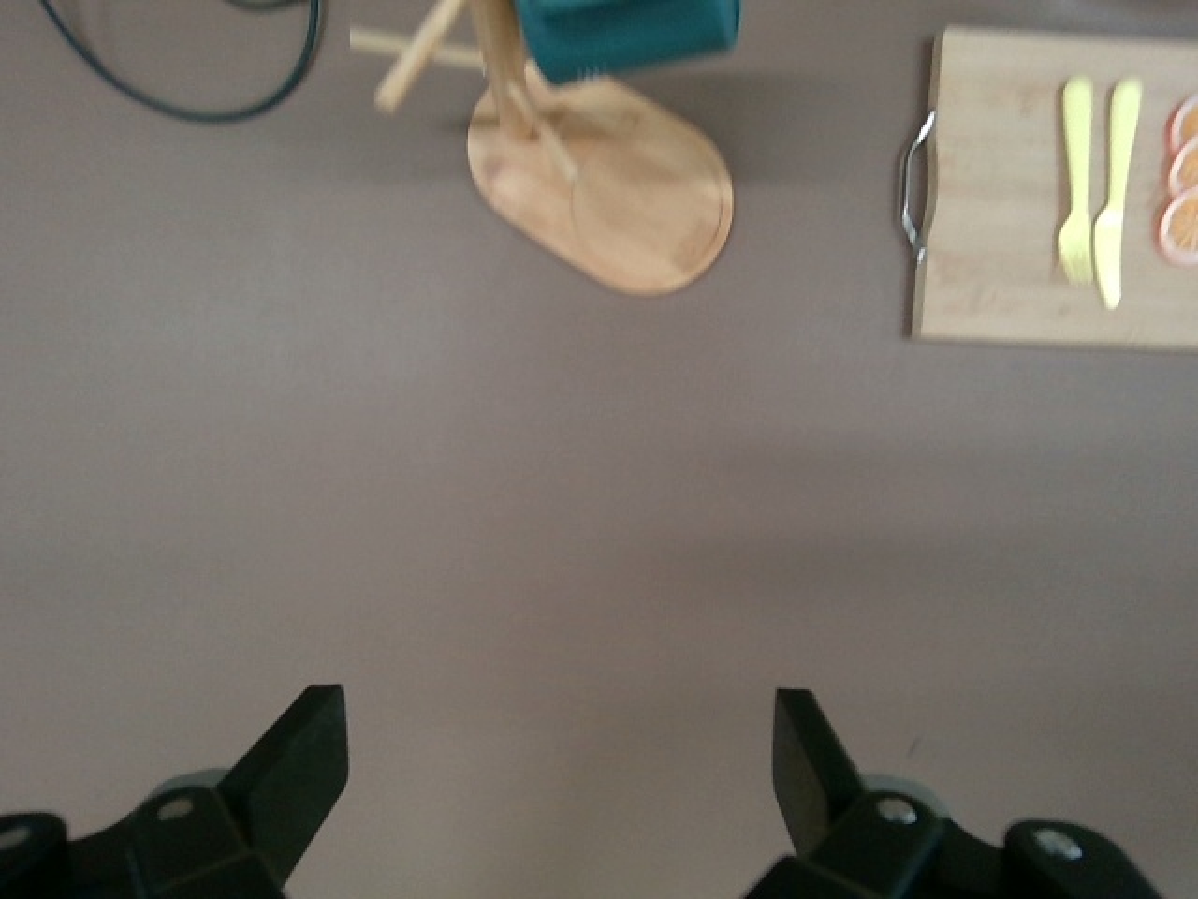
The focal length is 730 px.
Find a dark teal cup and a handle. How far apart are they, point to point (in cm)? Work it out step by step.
Dark teal cup: pixel (581, 38), depth ≈ 36.7 cm
Handle: pixel (1129, 92), depth ≈ 57.2 cm
Offset across the image ≈ 43.5 cm
Depth offset = 57.2 − 36.7 = 20.5 cm
Straight-line distance = √(offset across the image² + depth offset²) = √(43.5² + 20.5²) = 48.1 cm
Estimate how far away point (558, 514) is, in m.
0.60
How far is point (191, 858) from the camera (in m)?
0.10
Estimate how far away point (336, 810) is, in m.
0.62
